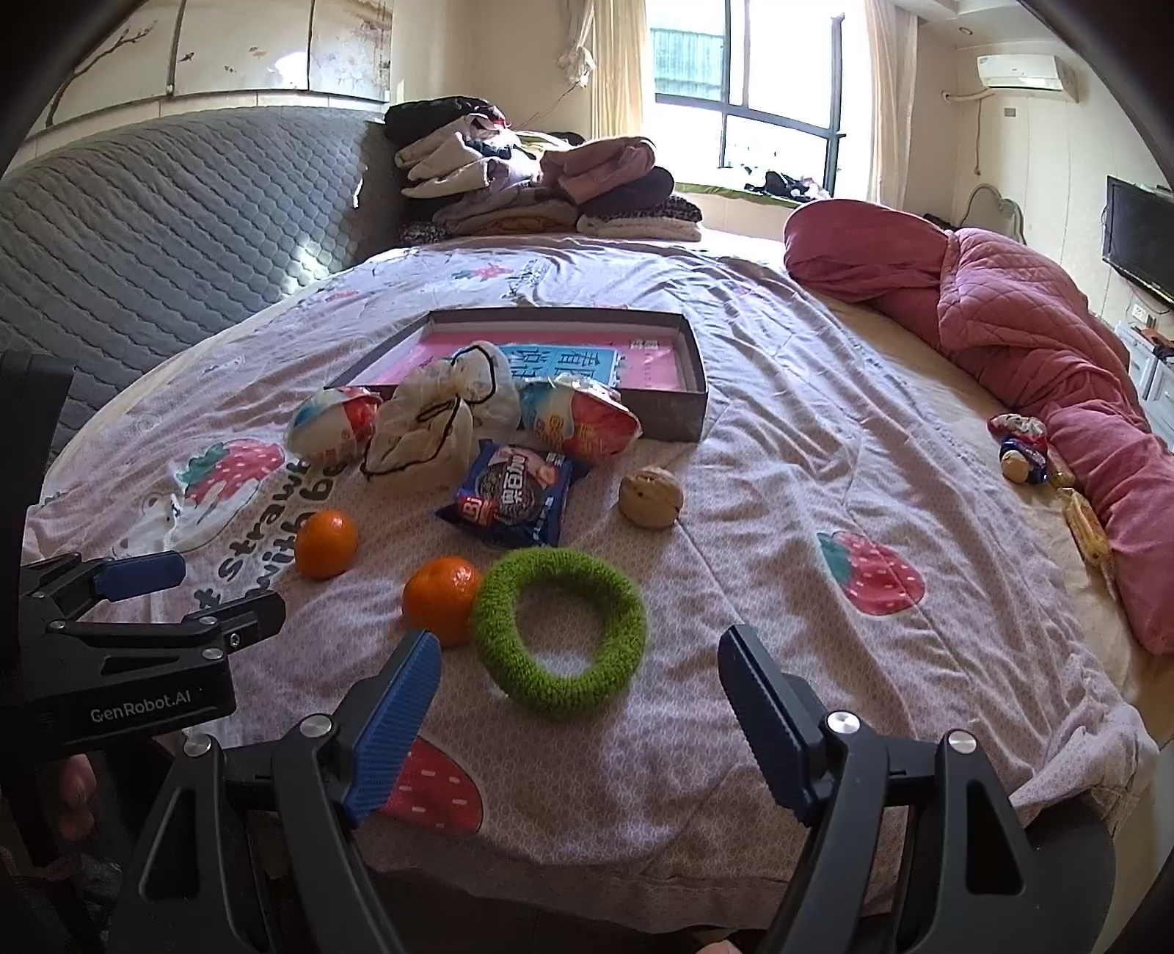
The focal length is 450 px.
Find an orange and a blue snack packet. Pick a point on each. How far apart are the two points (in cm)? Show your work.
Orange: at (328, 538), depth: about 20.8 cm
Blue snack packet: at (511, 498), depth: about 23.0 cm
Offset in the image plane: about 9.8 cm
Depth offset = 23.0 - 20.8 = 2.2 cm
Straight-line distance = sqrt(offset in the image plane^2 + depth offset^2) = sqrt(9.8^2 + 2.2^2) = 10.0 cm
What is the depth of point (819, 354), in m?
0.478
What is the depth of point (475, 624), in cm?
16.4
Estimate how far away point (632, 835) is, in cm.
13.2
